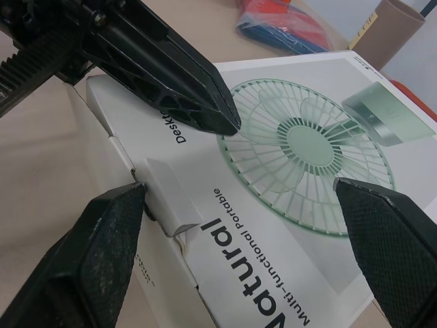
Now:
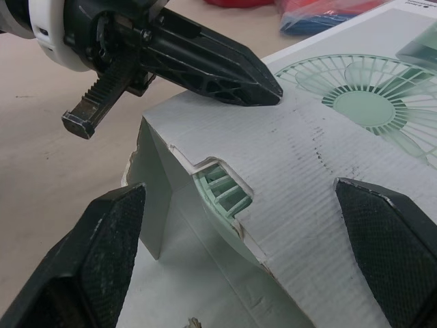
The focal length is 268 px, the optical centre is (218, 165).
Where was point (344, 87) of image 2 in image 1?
[298, 119]
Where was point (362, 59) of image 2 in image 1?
[316, 97]
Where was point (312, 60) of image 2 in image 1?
[275, 82]
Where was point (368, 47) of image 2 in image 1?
[322, 87]
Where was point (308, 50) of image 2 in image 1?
[274, 70]
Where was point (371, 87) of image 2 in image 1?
[319, 127]
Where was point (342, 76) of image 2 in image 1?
[298, 108]
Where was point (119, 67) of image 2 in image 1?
moved
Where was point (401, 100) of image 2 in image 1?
[339, 147]
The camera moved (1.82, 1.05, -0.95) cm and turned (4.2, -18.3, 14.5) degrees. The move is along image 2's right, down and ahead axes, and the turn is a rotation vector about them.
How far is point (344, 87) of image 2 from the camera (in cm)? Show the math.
In image 1: (298, 119)
Lens distortion: small
With the camera's turn undone = (298, 119) rotated by (-4.2, 18.3, -14.5) degrees = (387, 100)
Parallax in x = 387 - 344 = 43 px
Pixels from centre = 387 - 218 = 169 px
Depth = (focal length * move right - pixels from centre * move ahead) / parallax = (268 * 1.82 - 169 * (-0.95)) / 43 = (487.76 - (-160.55)) / 43 = 648.31 / 43 = 15.1 cm
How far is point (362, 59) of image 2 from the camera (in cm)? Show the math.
In image 1: (316, 97)
Lens distortion: small
With the camera's turn undone = (316, 97) rotated by (-4.2, 18.3, -14.5) degrees = (403, 70)
Parallax in x = 403 - 362 = 41 px
Pixels from centre = 403 - 218 = 185 px
Depth = (focal length * move right - pixels from centre * move ahead) / parallax = (268 * 1.82 - 185 * (-0.95)) / 41 = (487.76 - (-175.75)) / 41 = 663.51 / 41 = 16.2 cm
